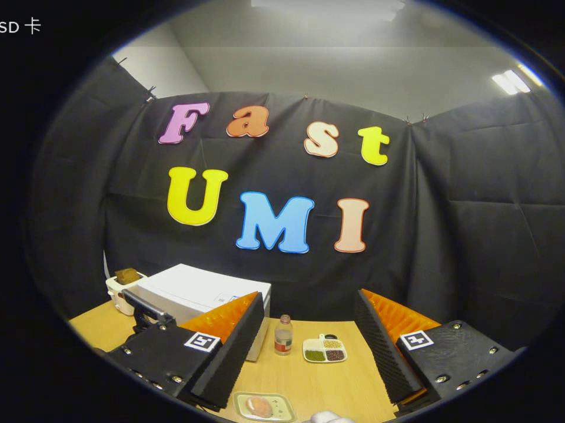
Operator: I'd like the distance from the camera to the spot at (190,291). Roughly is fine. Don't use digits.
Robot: twenty inches
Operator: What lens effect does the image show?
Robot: Wide fisheye distortion with dark corners
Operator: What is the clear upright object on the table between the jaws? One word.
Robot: Bottle
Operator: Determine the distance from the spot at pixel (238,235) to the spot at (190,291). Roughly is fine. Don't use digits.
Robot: eighteen inches
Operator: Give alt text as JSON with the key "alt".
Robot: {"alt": "Fisheye view of gripper jaws over a wooden table, with colorful letters reading Fast UMI on a black curtain"}
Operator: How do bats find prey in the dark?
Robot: Mostly by echolocation
